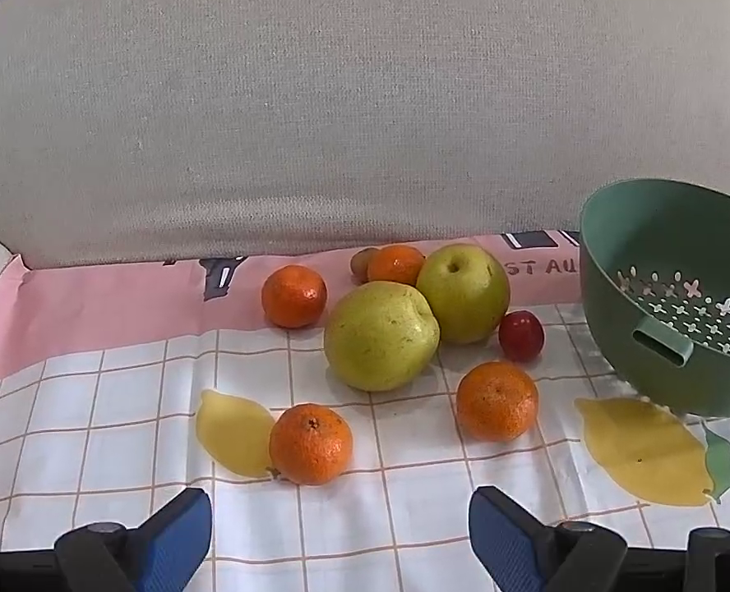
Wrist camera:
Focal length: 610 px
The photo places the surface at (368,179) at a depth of 50.2cm.
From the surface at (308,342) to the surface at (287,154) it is 17.1cm.
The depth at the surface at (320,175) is 49.7cm.
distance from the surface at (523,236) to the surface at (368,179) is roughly 14.4cm
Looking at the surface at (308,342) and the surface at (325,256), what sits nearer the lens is the surface at (308,342).
